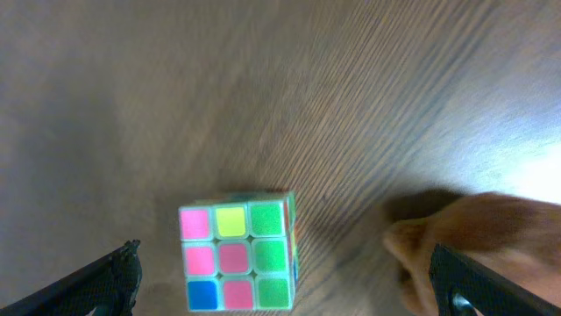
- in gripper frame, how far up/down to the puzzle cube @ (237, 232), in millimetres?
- 25 millimetres down
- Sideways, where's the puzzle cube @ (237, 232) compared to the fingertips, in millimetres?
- 21 millimetres to the left
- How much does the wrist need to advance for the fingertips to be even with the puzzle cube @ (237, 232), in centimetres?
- 4.6 centimetres
